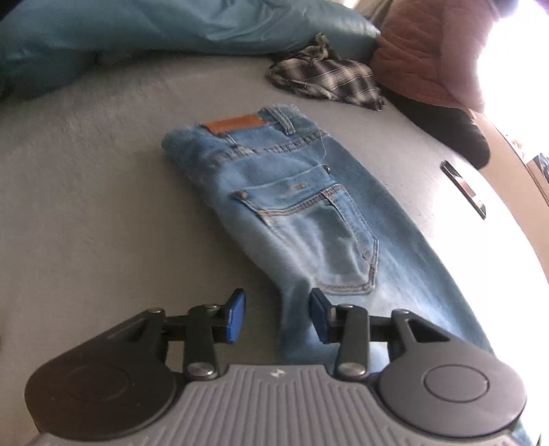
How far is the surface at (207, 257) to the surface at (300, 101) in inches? Approximately 12 inches.
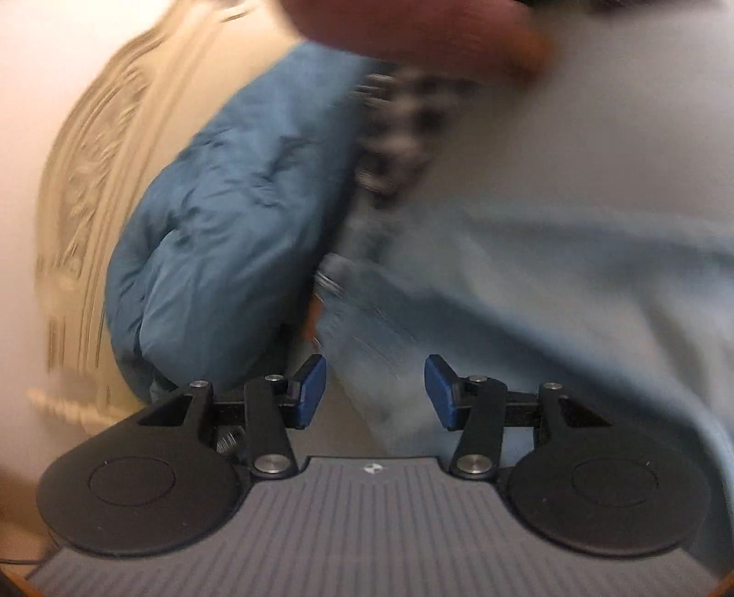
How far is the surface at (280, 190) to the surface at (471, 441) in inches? Approximately 19 inches.
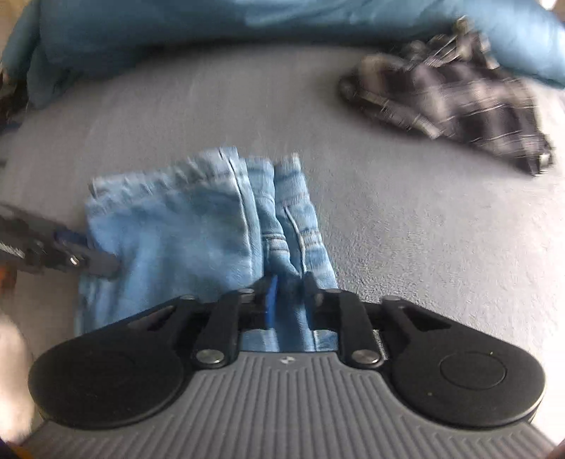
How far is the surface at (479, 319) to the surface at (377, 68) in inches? Approximately 10 inches.
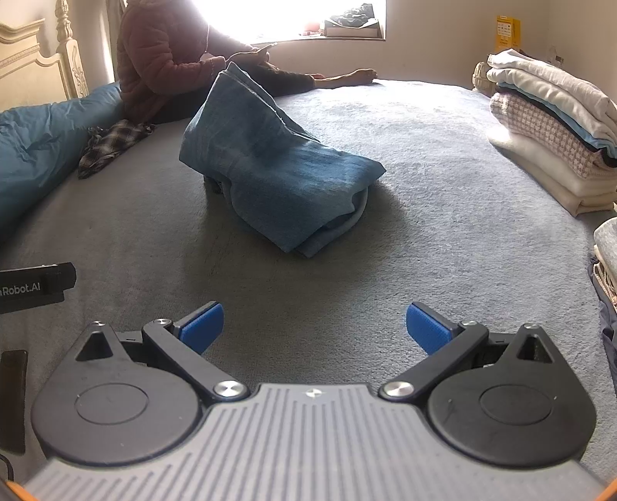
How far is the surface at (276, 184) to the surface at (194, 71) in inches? Approximately 28 inches.
